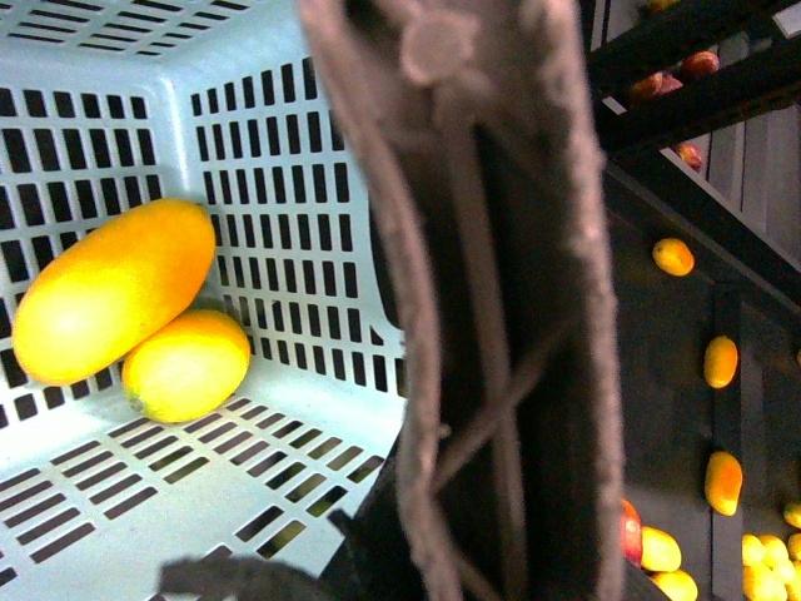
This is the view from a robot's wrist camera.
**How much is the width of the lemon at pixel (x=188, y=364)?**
7.0 cm

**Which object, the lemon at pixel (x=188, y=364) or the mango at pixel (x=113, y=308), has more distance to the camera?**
The lemon

